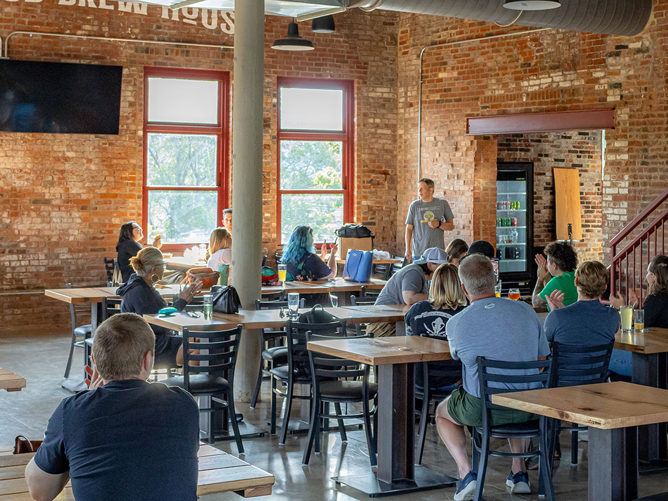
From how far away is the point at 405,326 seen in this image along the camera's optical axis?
6372 millimetres

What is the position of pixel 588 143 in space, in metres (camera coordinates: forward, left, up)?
(14.22, -4.07, 1.71)

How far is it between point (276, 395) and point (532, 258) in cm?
753

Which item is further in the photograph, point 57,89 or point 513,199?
point 513,199

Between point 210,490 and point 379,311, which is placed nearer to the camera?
point 210,490

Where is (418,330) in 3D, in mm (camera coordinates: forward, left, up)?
(5848, -555, -524)

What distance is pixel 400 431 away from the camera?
5228 mm

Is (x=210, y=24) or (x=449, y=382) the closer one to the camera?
(x=449, y=382)

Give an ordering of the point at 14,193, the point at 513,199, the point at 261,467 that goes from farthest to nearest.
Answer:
the point at 513,199
the point at 14,193
the point at 261,467

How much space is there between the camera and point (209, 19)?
11987 millimetres

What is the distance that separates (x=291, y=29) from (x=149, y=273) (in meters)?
4.18

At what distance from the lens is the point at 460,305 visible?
5913mm

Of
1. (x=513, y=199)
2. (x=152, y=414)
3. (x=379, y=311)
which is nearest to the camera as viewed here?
(x=152, y=414)

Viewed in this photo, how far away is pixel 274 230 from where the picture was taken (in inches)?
494

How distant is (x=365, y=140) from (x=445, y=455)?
7585mm

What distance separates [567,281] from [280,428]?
8.08 feet

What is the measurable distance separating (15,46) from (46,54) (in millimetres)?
359

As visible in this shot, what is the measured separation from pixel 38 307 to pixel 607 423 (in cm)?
913

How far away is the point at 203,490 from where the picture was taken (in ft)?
9.47

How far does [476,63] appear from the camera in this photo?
11817 millimetres

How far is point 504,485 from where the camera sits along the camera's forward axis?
211 inches

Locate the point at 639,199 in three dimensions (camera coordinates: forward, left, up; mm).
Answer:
(10011, -3437, 574)

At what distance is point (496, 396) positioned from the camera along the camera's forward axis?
13.0ft
